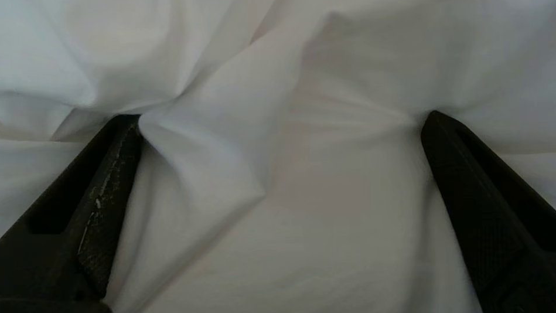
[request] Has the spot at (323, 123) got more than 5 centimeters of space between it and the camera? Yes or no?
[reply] yes
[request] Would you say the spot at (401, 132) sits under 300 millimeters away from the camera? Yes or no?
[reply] yes
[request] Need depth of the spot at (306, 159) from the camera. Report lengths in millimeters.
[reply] 113 millimeters
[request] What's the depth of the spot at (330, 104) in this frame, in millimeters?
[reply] 117 millimeters
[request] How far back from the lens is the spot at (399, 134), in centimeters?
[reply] 11.9 centimeters
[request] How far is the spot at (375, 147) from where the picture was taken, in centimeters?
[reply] 11.6 centimeters
